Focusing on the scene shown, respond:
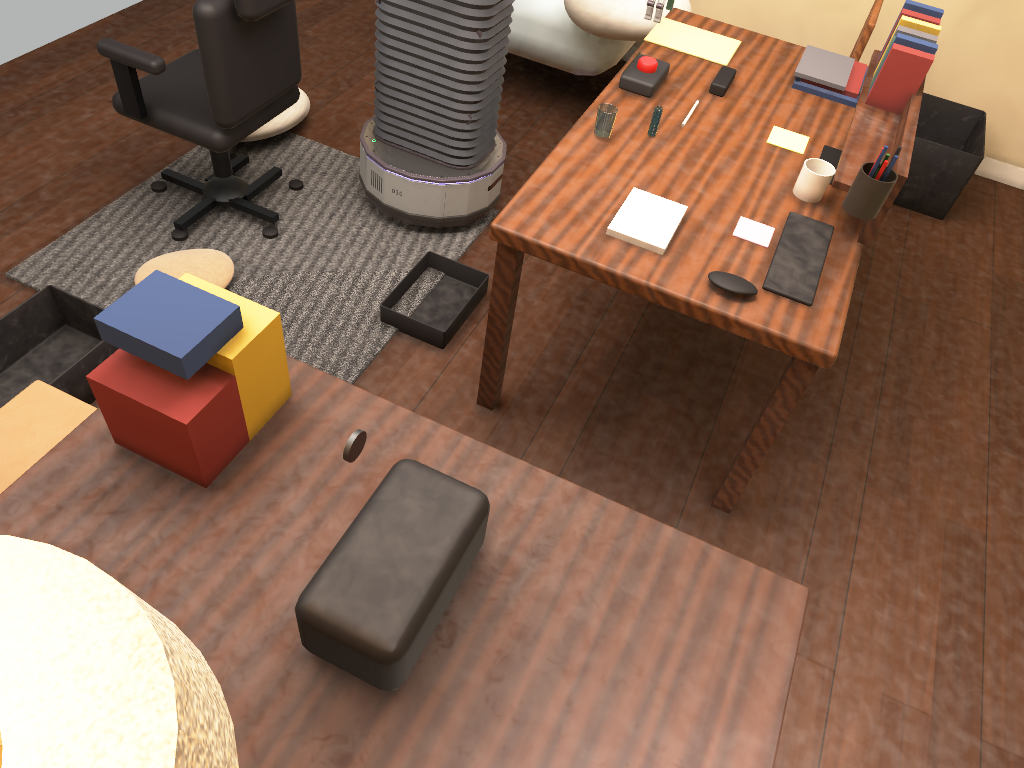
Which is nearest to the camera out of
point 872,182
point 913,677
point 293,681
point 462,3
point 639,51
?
point 293,681

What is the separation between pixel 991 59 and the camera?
12.029 feet

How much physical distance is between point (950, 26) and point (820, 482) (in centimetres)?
254.4

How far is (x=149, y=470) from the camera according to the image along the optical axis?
1.358 m

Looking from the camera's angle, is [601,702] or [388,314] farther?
[388,314]

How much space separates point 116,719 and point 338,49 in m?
4.183

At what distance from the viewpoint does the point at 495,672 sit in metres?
1.194

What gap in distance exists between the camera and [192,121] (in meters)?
2.592

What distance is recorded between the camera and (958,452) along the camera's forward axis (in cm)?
268.3

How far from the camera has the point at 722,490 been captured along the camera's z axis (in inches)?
92.02

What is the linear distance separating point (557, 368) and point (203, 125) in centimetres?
145.2

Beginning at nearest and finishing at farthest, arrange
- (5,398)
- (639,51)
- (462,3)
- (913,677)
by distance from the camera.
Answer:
(913,677), (5,398), (462,3), (639,51)

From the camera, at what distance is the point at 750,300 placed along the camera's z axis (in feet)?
6.285

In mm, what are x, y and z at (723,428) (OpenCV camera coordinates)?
(721, 152, 2627)

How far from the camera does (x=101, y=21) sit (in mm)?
3971

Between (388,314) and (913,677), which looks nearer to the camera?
(913,677)

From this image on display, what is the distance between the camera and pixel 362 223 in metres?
3.108

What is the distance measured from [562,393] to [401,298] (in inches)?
27.80

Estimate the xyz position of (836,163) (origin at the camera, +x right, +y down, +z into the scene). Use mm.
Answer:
(1010, -686, 2397)

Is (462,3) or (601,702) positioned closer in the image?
(601,702)

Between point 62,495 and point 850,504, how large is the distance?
7.212ft

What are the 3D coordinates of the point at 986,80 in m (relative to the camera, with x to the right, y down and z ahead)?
(2.298, -1.470, 3.731)

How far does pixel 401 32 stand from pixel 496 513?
201.7 cm
